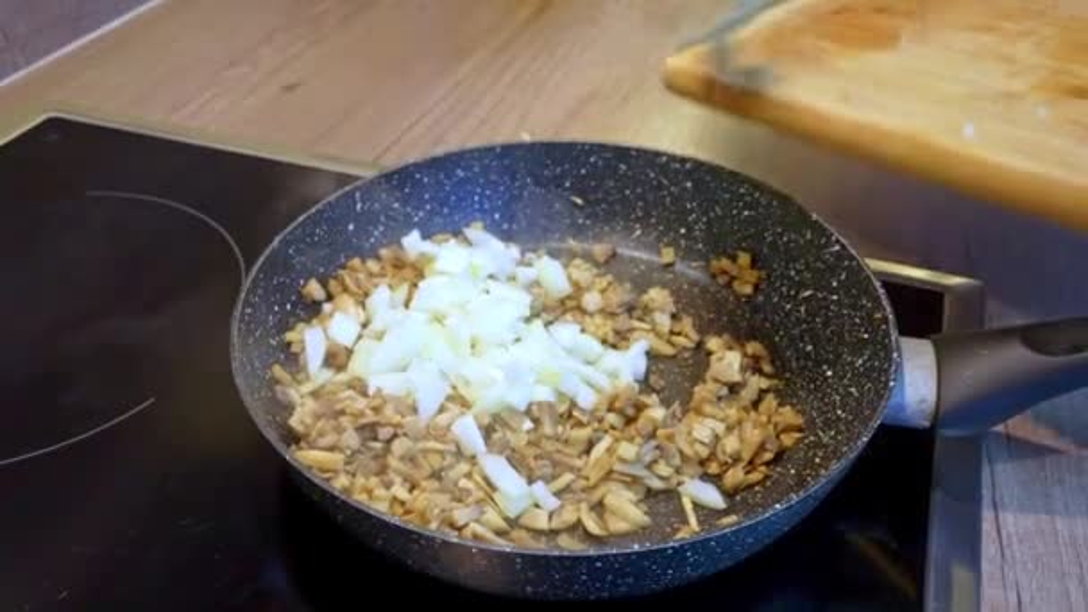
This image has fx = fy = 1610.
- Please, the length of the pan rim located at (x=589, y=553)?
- It's 0.260 m long.
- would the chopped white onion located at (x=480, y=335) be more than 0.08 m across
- Yes.
